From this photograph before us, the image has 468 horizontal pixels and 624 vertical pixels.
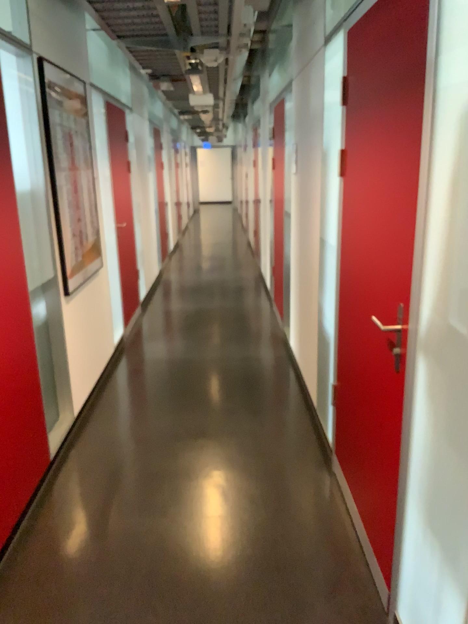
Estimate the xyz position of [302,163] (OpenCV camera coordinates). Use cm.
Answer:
(44, -90, 333)

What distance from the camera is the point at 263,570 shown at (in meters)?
2.10

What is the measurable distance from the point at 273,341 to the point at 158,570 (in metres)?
2.85

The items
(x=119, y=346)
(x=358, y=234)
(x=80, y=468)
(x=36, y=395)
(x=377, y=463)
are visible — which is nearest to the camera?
(x=377, y=463)

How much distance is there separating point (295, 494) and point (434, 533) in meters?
1.21

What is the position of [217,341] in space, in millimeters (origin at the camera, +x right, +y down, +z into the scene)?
(-147, 331, 4820)

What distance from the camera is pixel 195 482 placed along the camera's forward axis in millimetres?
2682

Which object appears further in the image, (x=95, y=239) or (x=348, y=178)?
(x=95, y=239)

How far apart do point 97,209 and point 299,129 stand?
159 cm

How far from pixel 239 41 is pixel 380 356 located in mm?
2387

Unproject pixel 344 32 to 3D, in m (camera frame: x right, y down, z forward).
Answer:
(0.51, -1.26, 2.42)

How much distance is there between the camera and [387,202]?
5.77 ft

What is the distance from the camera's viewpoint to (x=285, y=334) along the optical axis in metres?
4.82

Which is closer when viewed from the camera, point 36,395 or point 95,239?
point 36,395

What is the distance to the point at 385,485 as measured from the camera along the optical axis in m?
1.87

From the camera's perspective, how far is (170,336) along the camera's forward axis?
197 inches

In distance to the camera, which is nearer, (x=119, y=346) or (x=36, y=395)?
(x=36, y=395)

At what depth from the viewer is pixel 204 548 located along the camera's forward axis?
7.29 feet

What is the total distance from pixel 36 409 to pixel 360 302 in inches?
62.2

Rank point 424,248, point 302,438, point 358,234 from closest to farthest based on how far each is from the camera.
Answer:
1. point 424,248
2. point 358,234
3. point 302,438

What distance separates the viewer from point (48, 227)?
112 inches

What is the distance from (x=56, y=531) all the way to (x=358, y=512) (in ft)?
4.39

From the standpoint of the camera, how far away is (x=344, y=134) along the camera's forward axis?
233cm
